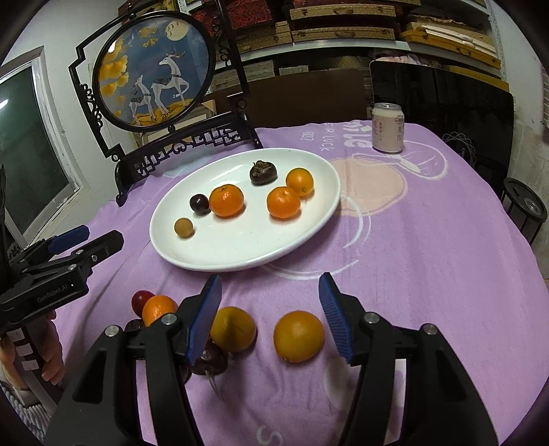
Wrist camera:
Q: Which would the camera see as farther away: the spot at (135,340) or the spot at (255,318)?
A: the spot at (255,318)
Q: Judging from the image, how far is the spot at (150,69) from the spot at (255,318)? No need to be exact. Spell it out.
A: fifty-two centimetres
Q: Checking: how far is the spot at (225,174) from my camera right now? No need to be exact. Spell it out.
A: thirty-six centimetres
Q: From the camera, how far is the spot at (150,69)? No need to be exact. Spell it out.
A: thirty-two centimetres
Q: Need the closer of the spot at (240,234) and the spot at (356,155) to the camera.
A: the spot at (240,234)
